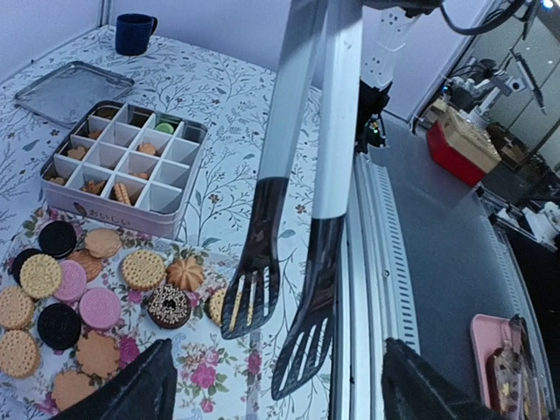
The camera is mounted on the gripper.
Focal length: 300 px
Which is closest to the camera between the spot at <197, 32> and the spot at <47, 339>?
The spot at <47, 339>.
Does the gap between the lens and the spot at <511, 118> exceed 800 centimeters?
Nope.
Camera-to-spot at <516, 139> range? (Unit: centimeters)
Around 360.9 centimeters.
